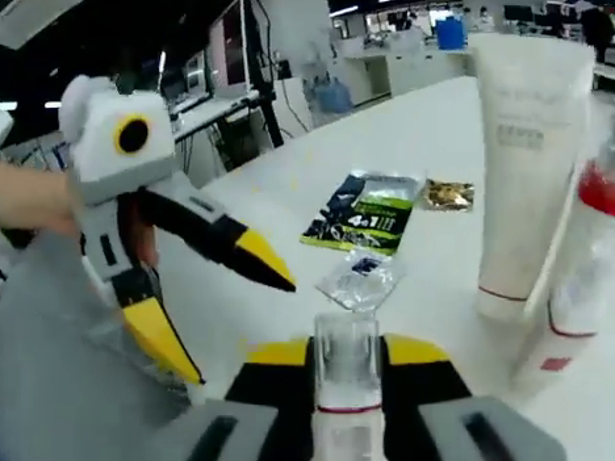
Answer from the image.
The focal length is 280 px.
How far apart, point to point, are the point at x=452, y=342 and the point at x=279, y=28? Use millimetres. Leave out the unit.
4601
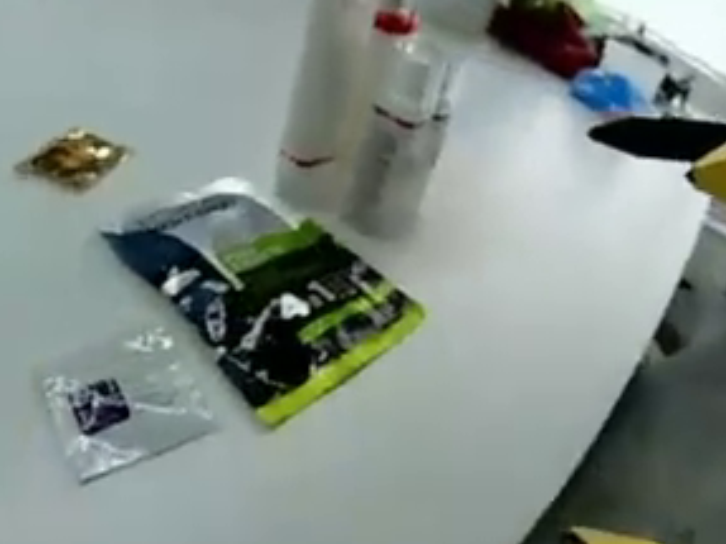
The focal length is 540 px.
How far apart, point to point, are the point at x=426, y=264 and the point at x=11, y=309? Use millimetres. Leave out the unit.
240
